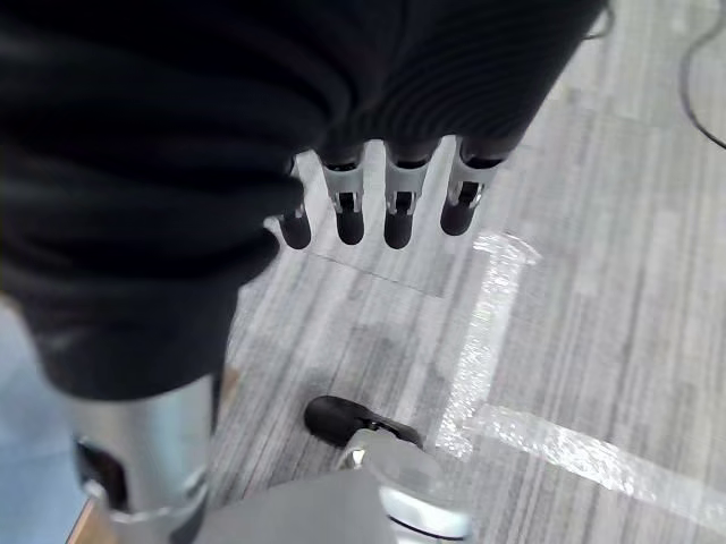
1. What's the depth of the spot at pixel (336, 348) in this frame?
The z-distance from the camera to the spot at pixel (336, 348) is 24.5 in.
2. Which of these is closer to the viewer: the spot at pixel (225, 319) or the spot at pixel (619, 496)?
Out of the spot at pixel (225, 319) and the spot at pixel (619, 496), closest to the camera is the spot at pixel (225, 319).
3. The spot at pixel (401, 52) further away than the spot at pixel (307, 397)?
No
4. What's the distance to the spot at pixel (326, 273) from the camera position?
The estimated depth of the spot at pixel (326, 273) from the camera is 25.7 in.
